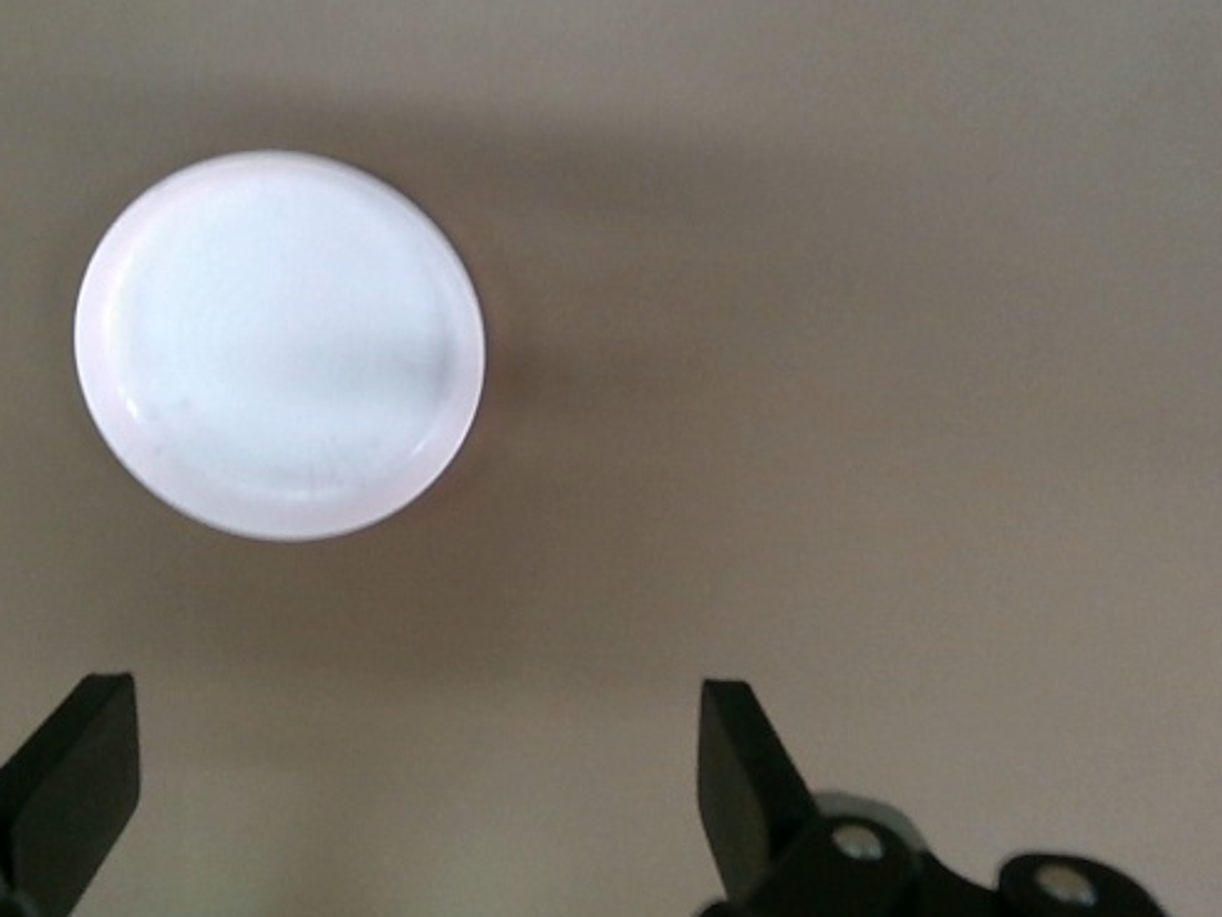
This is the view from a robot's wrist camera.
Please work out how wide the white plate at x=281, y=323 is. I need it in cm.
18.4 cm
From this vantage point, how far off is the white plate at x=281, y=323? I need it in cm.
45.0 cm
